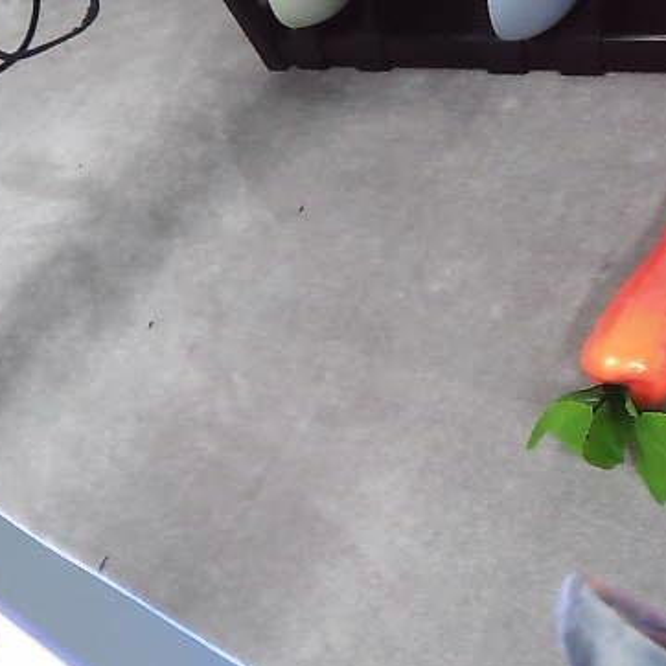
Question: Tell me the sideways distance I'd have to cover to line up with the carrot at [663, 304]. Give it in inches.
Answer: 6.4 right

Question: How far forward of the tool tip is the carrot at [663, 304], along the tool axis, in inches?
Answer: 9.3

